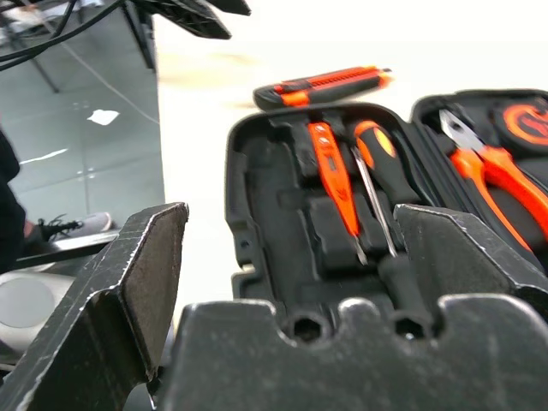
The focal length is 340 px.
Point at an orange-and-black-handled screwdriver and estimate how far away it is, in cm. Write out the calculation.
Position in the image: (334, 175)
Edges: (329, 196), (351, 189)
Size in the image = √((351 - 329)² + (196 - 189)²) = 23 px
True size ≈ 1.6 cm
Distance = focal length × true size / size in the image = 340 × 1.6 / 23 = 23.7 cm
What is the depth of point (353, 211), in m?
0.22
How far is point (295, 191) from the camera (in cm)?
25.2
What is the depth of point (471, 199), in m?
0.22
